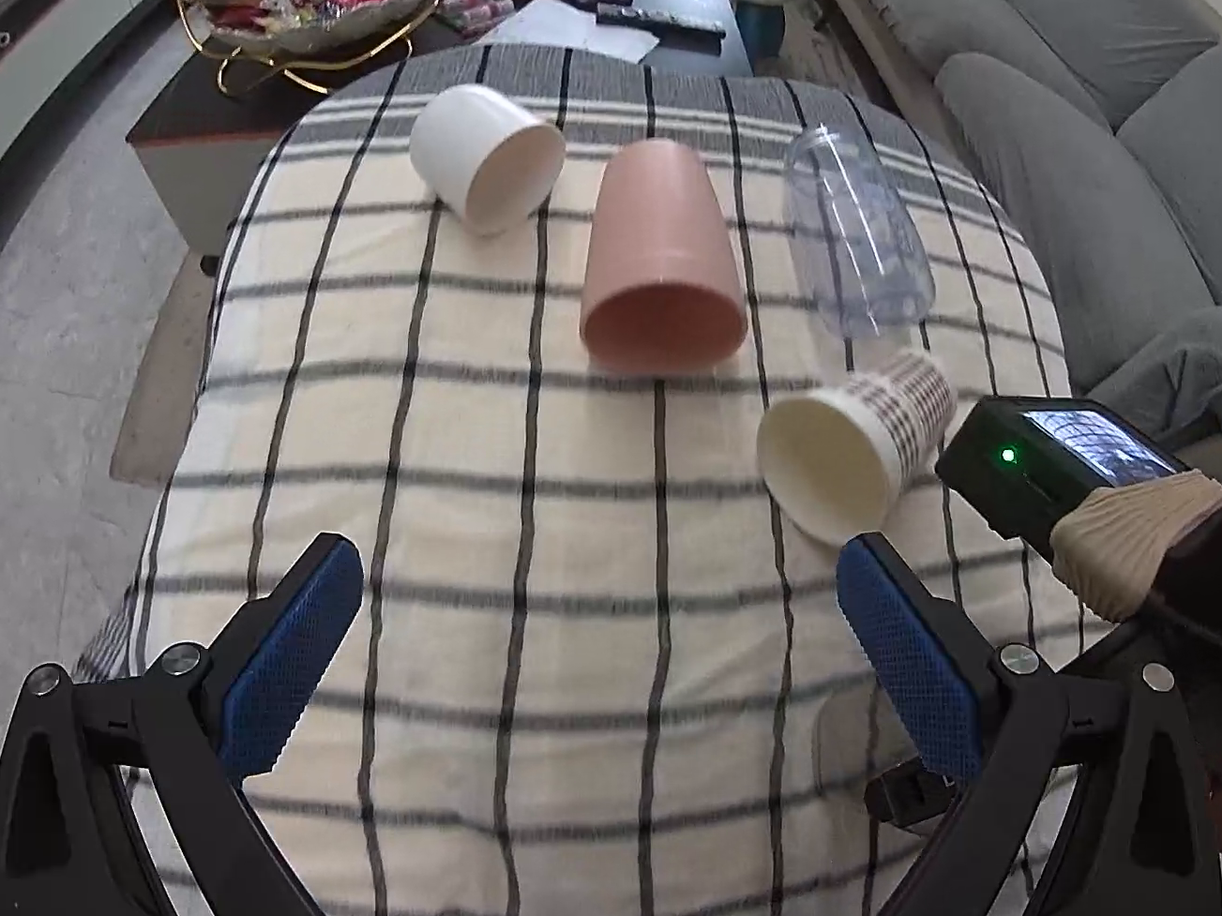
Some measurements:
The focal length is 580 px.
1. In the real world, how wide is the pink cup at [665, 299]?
6.5 cm
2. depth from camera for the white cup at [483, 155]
25.8 cm
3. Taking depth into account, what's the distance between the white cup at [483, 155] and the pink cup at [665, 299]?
11.2 cm
